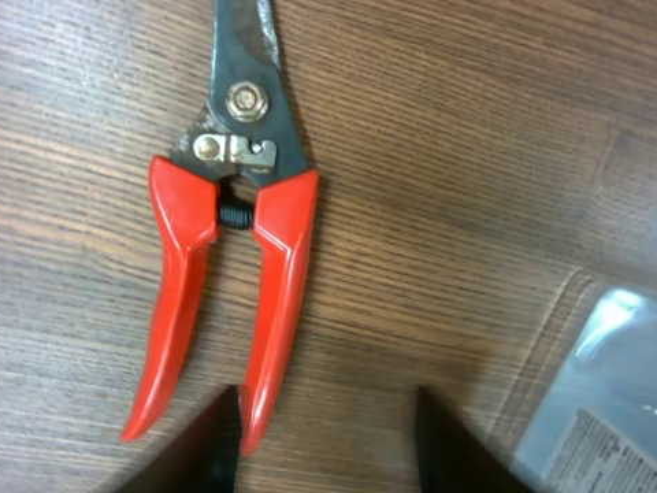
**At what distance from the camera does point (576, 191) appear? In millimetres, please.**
159 millimetres

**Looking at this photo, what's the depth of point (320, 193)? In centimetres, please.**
15.0 centimetres

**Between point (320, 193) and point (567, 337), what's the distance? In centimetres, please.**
11.2 centimetres

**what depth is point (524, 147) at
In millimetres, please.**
154 millimetres

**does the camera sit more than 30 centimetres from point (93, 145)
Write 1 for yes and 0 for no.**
0

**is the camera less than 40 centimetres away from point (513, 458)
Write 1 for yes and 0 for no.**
1

